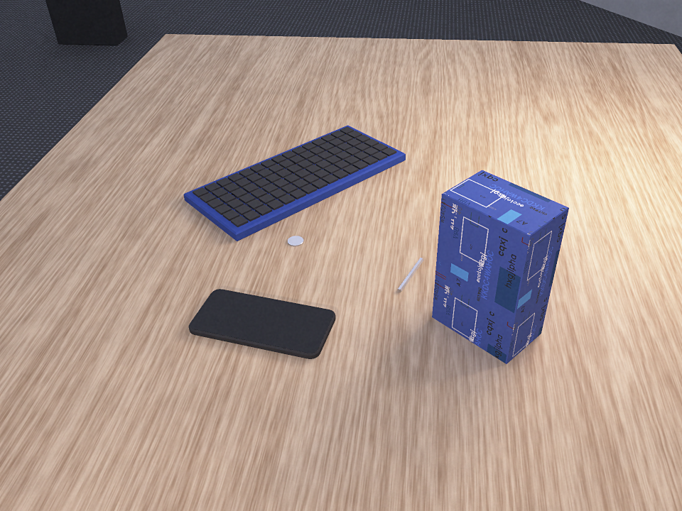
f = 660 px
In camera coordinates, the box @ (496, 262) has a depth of 60.3 cm.
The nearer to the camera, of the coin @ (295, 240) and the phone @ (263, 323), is the phone.
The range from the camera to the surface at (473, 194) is 61.2 cm.
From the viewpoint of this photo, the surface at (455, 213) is 61.5 cm away.
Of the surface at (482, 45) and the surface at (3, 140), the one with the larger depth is the surface at (3, 140).
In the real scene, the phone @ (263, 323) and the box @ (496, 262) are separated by 25.4 cm, point to point.
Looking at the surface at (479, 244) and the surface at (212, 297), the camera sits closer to the surface at (479, 244).
